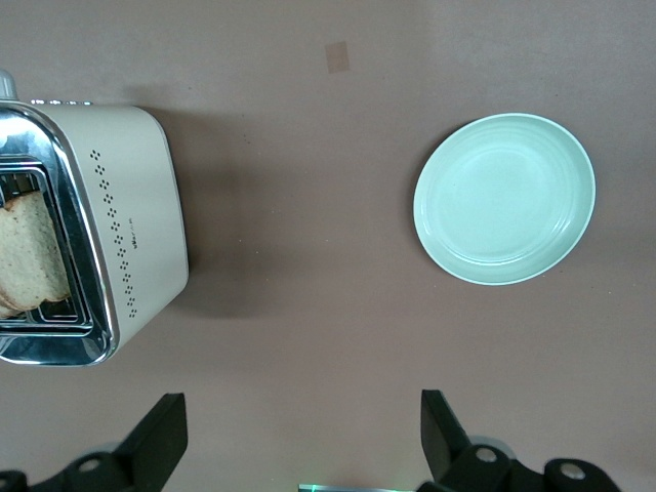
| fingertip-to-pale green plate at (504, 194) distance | 38.5 cm |
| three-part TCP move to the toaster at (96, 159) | Left: 19.9 cm, then up: 12.6 cm, then forward: 19.8 cm |
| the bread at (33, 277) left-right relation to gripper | Left |
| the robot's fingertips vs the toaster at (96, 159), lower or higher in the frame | Lower |
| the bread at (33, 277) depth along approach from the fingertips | 18.7 cm |
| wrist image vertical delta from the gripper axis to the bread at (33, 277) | Up: 2.2 cm |
